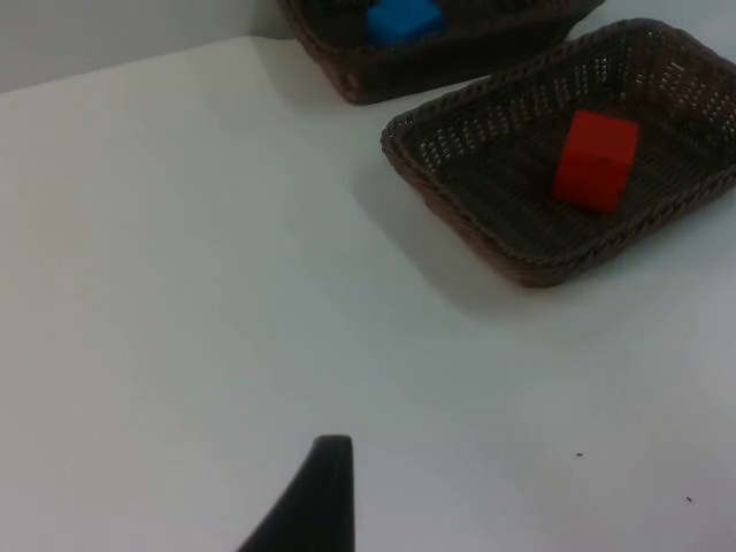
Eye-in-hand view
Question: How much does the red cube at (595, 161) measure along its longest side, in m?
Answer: 0.068 m.

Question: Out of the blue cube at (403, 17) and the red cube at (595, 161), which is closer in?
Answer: The red cube.

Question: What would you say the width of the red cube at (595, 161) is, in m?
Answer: 0.048 m.

